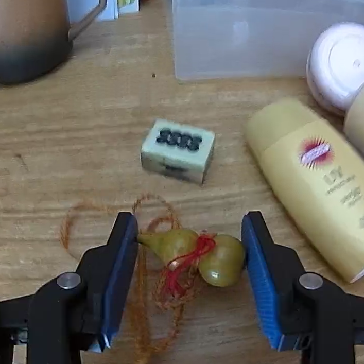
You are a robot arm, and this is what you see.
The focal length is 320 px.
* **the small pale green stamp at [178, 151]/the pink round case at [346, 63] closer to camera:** small pale green stamp
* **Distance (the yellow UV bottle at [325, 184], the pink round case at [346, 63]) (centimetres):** 9.3
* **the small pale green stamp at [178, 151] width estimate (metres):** 0.036
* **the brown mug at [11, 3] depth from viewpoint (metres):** 0.175
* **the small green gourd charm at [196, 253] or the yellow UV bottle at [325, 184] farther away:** yellow UV bottle
